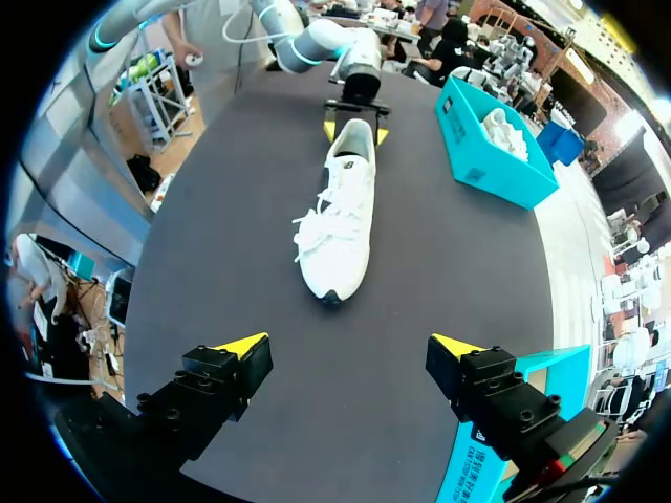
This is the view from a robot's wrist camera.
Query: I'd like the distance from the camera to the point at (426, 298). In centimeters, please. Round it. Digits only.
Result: 35
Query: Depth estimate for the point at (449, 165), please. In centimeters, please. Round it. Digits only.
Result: 48
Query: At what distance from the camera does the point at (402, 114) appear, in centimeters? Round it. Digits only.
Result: 53
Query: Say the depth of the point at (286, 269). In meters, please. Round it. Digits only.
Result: 0.33
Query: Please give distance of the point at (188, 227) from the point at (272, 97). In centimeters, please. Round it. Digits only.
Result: 44
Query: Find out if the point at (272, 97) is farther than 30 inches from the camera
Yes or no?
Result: No
